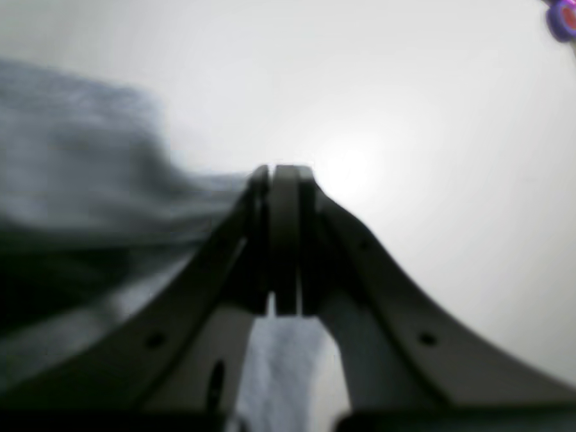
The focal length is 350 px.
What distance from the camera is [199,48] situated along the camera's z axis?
0.791 feet

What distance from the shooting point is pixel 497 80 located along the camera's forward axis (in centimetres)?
38.0

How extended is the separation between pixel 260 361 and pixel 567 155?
0.42 m

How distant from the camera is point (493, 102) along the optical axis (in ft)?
1.20

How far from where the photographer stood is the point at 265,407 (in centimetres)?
20.6

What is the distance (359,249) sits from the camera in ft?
0.27

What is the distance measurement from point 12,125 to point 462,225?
326 millimetres

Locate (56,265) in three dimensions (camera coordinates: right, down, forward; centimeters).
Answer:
(-11.7, 2.5, 18.0)

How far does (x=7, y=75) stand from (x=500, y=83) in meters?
0.44

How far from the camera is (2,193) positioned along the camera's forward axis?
177 millimetres

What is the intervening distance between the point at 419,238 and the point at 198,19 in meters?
0.23

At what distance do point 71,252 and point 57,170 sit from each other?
0.04 m

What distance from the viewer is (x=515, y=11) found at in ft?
1.42

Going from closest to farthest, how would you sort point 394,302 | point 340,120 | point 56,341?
point 394,302 < point 56,341 < point 340,120

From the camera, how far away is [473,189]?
1.053ft

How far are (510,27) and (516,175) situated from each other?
0.20 m

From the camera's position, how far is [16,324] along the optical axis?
16.8cm

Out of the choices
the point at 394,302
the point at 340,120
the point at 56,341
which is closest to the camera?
the point at 394,302

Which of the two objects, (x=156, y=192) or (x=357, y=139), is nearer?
(x=156, y=192)

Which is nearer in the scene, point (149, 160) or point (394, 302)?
point (394, 302)

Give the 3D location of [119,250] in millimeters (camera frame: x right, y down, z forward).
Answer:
(-92, 19, 193)

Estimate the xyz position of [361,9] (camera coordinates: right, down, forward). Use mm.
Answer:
(67, -187, 316)
